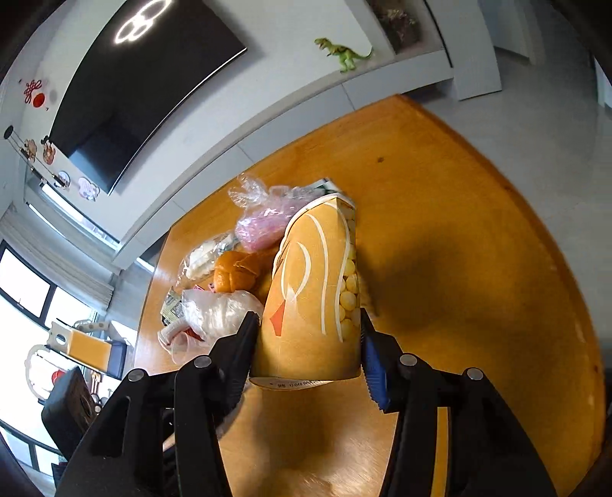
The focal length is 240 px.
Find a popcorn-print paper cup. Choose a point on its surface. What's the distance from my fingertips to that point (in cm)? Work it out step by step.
Where the fingertips would meet: at (307, 321), depth ≈ 12.9 cm
Popcorn-print paper cup: at (314, 291), depth ≈ 9.3 cm
Ahead = object depth - fingertip depth = 9.3 - 12.9 = -3.6 cm
Right of the fingertips ≈ 0.2 cm
Down from the fingertips ≈ -2.3 cm
Straight-line distance = sqrt(ahead^2 + right^2 + down^2) = sqrt((-3.6)^2 + 0.2^2 + (-2.3)^2) = 4.3 cm
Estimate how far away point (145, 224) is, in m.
1.565
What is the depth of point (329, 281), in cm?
9.5
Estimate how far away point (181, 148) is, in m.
1.377
